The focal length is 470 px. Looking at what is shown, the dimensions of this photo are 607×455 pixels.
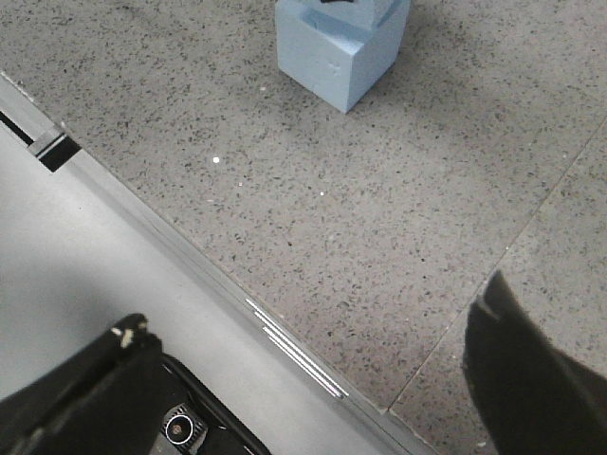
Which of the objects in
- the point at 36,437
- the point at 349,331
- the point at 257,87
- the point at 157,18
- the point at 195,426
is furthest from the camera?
the point at 195,426

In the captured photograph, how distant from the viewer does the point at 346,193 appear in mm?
298

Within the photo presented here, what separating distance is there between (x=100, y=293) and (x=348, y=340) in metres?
1.075

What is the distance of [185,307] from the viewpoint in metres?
1.180

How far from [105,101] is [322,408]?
37.44 inches

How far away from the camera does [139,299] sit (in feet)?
3.892

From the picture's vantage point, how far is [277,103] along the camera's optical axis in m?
0.323

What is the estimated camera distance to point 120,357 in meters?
0.095

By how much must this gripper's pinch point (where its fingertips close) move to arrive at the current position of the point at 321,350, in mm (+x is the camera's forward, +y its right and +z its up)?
(147, 9, -43)

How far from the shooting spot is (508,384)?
0.308ft

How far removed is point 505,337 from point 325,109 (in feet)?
0.812

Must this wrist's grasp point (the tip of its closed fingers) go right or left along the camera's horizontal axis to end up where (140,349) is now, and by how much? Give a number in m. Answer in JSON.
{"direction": "left", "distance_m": 0.038}

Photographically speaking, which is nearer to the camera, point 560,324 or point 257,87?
point 560,324

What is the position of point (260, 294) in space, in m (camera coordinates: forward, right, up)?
(0.275, -0.024, -0.046)

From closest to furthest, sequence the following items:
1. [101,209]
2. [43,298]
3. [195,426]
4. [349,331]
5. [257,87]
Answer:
[349,331], [257,87], [195,426], [43,298], [101,209]

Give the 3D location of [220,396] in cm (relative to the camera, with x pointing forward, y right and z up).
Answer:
(110.3, -18.8, -42.3)

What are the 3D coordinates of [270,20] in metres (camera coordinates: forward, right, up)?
(0.349, -0.022, 0.146)

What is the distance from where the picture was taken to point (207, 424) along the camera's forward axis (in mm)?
982

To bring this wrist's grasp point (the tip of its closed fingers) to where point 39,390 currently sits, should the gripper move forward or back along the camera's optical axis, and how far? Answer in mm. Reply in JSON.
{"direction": "back", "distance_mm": 36}

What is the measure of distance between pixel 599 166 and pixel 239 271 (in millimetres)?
241

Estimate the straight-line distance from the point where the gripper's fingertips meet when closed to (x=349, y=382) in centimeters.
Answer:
15.4

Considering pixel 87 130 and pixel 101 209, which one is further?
pixel 101 209

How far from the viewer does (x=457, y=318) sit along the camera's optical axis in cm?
27.0

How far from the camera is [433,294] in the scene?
27.5 centimetres

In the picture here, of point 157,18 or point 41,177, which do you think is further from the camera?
point 41,177

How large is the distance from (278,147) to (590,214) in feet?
0.659

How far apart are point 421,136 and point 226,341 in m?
0.947
